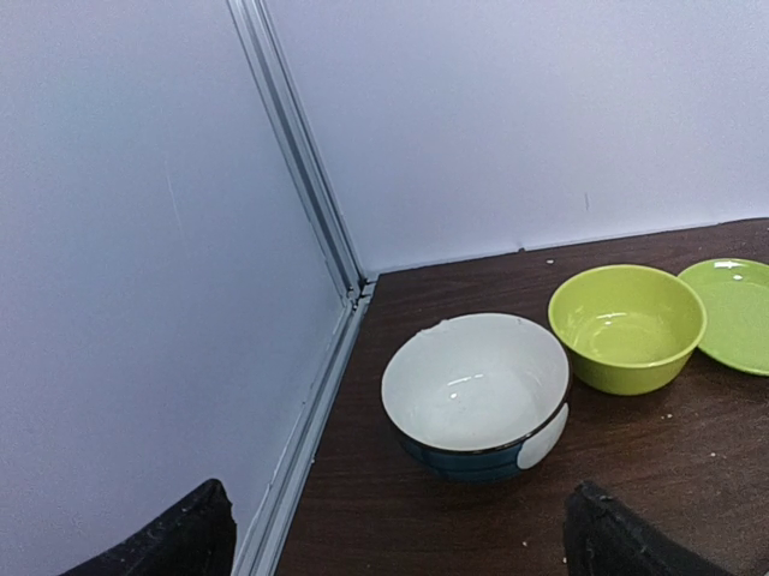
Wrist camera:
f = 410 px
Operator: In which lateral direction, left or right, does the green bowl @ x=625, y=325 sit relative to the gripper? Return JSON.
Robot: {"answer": "right"}
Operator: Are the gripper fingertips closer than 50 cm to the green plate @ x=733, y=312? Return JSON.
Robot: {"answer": true}
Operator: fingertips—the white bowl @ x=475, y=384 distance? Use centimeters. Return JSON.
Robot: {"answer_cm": 18.6}
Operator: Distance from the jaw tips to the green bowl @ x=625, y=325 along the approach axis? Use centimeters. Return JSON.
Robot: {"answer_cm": 18.8}
